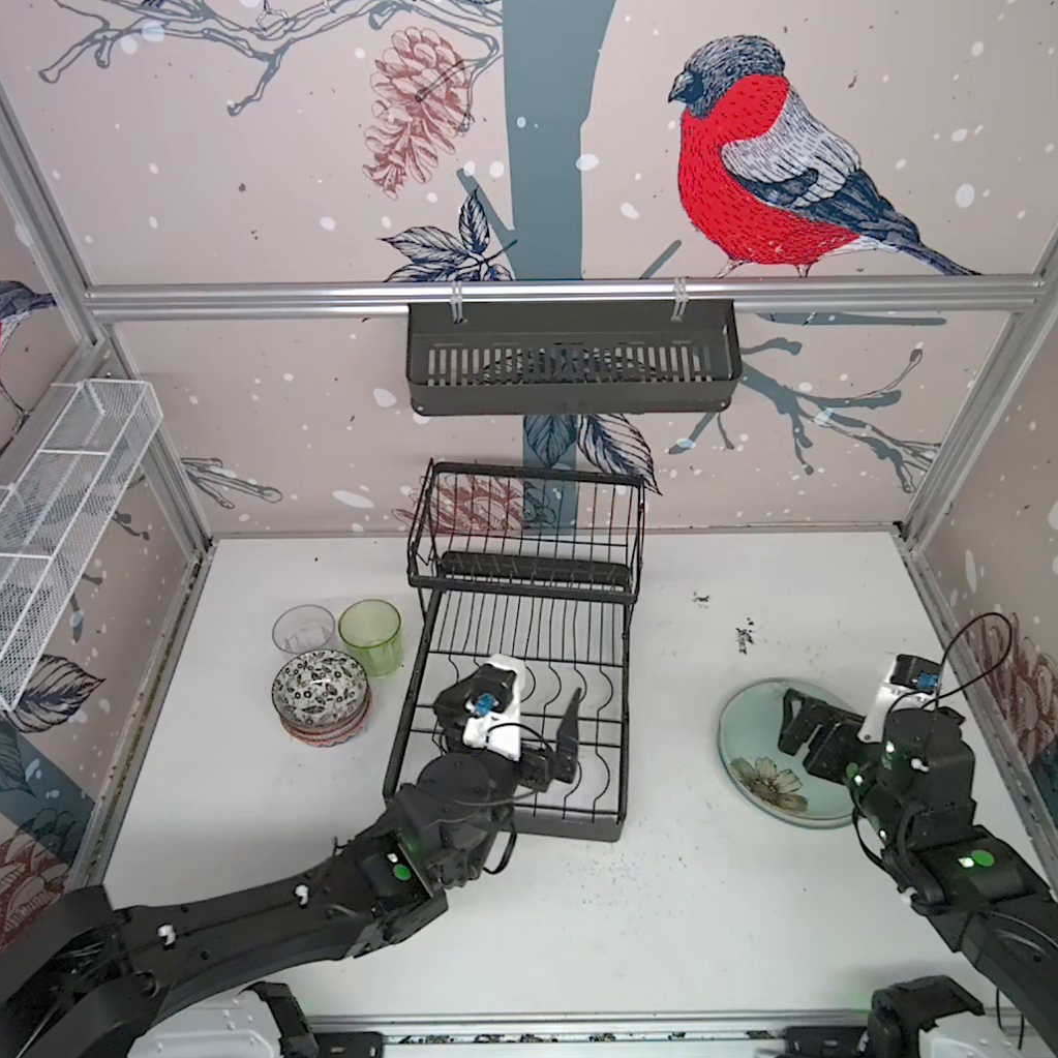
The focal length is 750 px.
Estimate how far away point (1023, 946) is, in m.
0.520
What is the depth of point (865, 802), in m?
0.677
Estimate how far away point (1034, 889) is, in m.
0.557
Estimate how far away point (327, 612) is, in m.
1.019
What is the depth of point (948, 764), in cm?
58.3
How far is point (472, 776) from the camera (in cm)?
57.8
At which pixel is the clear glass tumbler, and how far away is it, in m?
(314, 629), 1.059 m
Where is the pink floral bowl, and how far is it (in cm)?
(327, 688), 99.0 cm
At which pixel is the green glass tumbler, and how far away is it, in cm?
(368, 629), 103.3 cm
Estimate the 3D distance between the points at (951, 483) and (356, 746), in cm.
98.2
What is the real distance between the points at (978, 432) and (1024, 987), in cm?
83.9
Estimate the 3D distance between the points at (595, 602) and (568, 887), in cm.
33.3
